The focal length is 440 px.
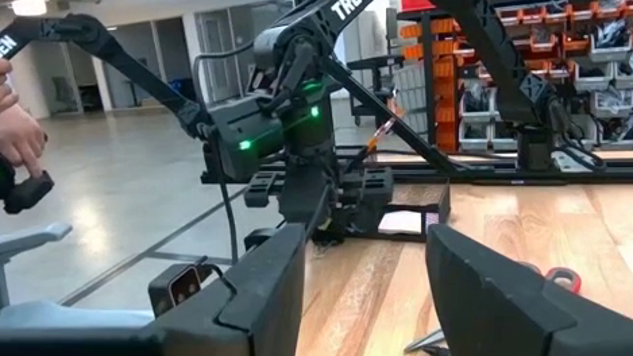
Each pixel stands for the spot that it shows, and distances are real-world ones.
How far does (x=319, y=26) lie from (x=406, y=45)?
241.6 cm

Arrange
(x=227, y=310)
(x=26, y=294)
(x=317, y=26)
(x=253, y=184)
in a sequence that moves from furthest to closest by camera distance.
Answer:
(x=26, y=294)
(x=253, y=184)
(x=317, y=26)
(x=227, y=310)

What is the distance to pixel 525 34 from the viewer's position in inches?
81.91

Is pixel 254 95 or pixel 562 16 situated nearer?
pixel 254 95

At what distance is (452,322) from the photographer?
0.291 ft

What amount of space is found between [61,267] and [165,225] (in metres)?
0.66

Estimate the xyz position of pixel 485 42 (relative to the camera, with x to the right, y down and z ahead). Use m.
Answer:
(0.233, -0.187, 0.593)

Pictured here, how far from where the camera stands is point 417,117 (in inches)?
109.44

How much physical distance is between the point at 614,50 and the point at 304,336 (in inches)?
83.38

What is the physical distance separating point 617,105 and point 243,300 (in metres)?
2.40

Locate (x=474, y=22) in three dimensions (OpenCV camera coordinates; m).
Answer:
(0.210, -0.208, 0.570)

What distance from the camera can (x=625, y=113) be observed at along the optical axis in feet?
6.56

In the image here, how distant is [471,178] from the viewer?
0.73 m

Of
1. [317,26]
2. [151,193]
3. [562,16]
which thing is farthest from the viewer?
[151,193]

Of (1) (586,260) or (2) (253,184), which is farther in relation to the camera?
(2) (253,184)

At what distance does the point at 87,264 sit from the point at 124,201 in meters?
1.15

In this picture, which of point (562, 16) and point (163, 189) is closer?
point (562, 16)

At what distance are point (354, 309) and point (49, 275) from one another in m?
2.58

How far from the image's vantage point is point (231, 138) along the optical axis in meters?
0.44

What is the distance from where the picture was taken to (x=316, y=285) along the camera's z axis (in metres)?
0.49

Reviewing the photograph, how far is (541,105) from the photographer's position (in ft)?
2.15

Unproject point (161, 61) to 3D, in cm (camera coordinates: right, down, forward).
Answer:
(-183.3, -138.1, 513.5)

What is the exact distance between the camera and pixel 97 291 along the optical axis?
2247 mm
